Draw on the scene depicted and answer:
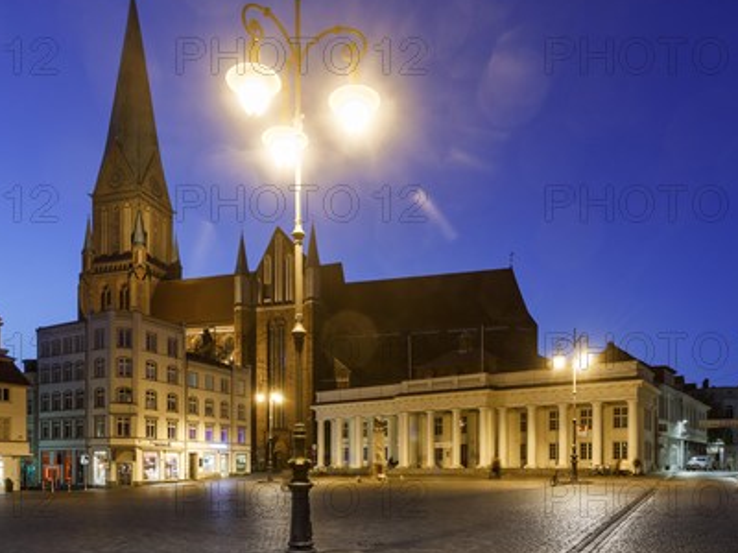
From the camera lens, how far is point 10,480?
177ft

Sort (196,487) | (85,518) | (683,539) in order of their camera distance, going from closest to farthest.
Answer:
(683,539), (85,518), (196,487)

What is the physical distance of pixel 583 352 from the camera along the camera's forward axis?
50.3m

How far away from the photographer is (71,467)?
72.3 meters

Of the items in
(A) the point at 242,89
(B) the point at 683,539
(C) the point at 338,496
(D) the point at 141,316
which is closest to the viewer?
(A) the point at 242,89

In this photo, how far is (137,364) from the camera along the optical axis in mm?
72994

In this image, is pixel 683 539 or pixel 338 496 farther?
pixel 338 496

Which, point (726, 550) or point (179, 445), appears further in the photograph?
point (179, 445)

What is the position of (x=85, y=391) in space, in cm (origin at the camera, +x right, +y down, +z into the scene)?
(-2339, 950, 7336)

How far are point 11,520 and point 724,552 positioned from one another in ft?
64.0

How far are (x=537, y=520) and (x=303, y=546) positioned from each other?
10610 mm

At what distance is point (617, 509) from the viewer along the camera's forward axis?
2773cm

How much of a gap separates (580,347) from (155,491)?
26281 millimetres

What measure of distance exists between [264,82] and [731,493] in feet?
110

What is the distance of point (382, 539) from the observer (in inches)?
750

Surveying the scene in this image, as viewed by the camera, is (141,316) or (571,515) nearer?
(571,515)

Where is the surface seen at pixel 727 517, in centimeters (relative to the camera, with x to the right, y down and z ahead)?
(1009, 676, 2536)

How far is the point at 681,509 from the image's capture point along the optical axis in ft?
93.6

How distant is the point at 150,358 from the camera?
74.8 metres

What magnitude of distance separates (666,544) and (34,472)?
68.4 metres

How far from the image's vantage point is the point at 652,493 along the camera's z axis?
3982cm

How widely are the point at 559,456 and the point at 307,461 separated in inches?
2661

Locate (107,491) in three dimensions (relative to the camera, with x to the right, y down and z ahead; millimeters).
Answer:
(-16670, 13703, 56905)
